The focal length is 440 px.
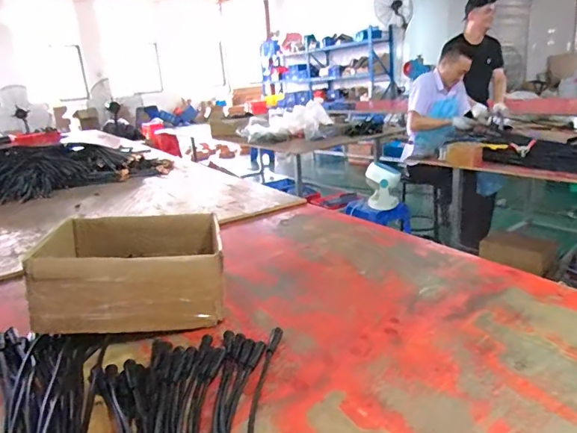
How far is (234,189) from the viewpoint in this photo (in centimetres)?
239.0

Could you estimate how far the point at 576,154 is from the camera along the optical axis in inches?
95.68

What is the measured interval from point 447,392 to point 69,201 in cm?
220.2

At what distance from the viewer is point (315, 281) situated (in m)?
1.212

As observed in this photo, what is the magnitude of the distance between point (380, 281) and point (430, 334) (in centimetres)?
25.5

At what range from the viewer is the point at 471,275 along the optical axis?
1.209 meters

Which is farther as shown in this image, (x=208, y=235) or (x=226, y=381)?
(x=208, y=235)

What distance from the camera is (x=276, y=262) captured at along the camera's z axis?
1345 millimetres

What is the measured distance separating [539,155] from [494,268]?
1540 mm

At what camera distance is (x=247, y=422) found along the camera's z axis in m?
0.721

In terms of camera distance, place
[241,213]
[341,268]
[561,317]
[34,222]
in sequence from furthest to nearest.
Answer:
[34,222]
[241,213]
[341,268]
[561,317]

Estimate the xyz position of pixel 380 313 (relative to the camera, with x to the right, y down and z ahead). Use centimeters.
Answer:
(20.8, 22.1, 100.9)

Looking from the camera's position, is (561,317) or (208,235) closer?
(561,317)

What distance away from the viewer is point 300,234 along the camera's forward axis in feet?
5.158

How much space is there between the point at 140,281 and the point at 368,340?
0.493 metres

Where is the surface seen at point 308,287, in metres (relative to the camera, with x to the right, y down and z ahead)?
(0.053, 0.190, 1.182)

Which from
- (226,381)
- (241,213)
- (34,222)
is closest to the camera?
(226,381)

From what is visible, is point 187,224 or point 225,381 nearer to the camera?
point 225,381

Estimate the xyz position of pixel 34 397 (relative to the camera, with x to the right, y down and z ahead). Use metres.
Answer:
(-0.447, 0.320, 0.784)

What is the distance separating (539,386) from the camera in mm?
740

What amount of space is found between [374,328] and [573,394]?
0.366 metres

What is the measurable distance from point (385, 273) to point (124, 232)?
2.484 ft

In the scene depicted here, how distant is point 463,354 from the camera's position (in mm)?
839
